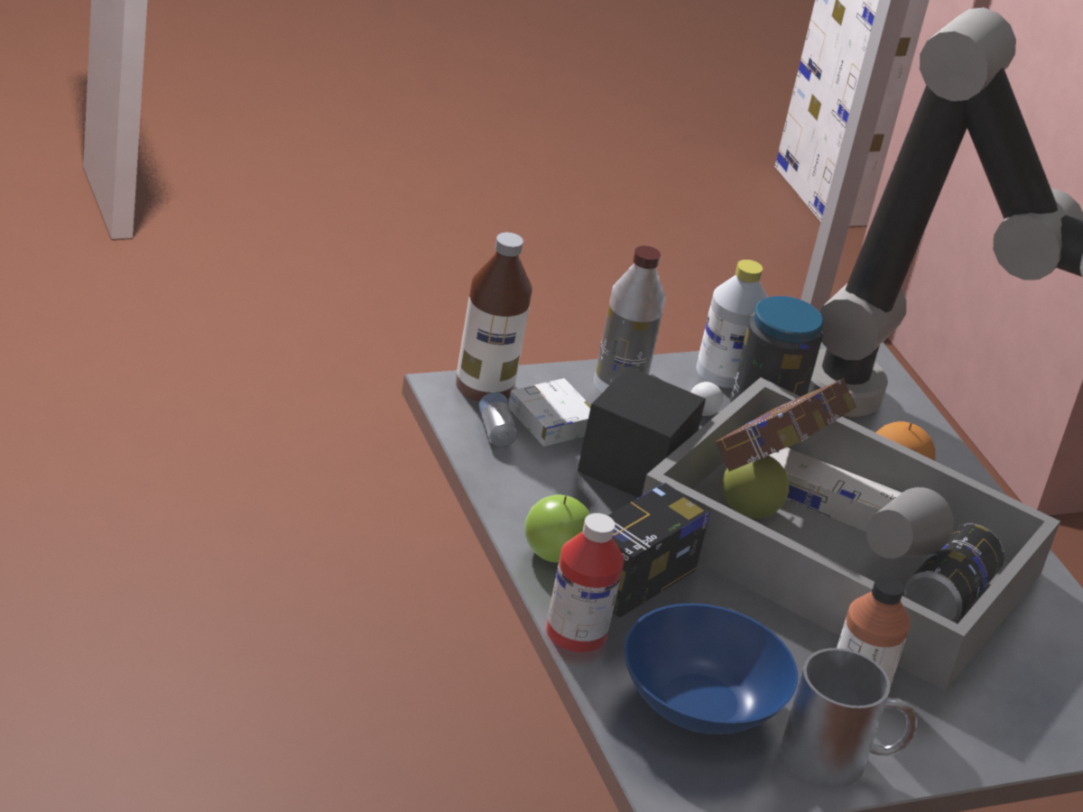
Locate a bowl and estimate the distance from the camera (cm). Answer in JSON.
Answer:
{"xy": [709, 668], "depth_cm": 232.8}

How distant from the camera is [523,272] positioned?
2594 millimetres

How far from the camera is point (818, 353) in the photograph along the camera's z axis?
8.769 ft

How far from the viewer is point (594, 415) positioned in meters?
2.530

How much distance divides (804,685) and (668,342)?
197.5 centimetres

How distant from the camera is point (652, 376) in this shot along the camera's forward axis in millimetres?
2587

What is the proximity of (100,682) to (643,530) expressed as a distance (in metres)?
1.110

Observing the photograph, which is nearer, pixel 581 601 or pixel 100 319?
pixel 581 601

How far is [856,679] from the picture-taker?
2.241 m

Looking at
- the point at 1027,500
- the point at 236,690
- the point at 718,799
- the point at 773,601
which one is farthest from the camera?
the point at 1027,500

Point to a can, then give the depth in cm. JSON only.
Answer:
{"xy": [957, 572], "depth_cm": 242.1}

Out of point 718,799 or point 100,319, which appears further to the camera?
point 100,319

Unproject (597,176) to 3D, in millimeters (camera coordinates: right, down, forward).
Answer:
(111, -459, 4585)

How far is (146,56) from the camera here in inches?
185.17

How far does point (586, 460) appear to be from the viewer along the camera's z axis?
256.4cm

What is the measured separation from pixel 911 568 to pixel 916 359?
1680mm

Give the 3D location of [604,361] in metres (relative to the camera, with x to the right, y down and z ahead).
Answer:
(0.074, -0.052, 2.695)

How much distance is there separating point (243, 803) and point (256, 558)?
51.3 cm

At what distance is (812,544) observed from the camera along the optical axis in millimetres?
2530
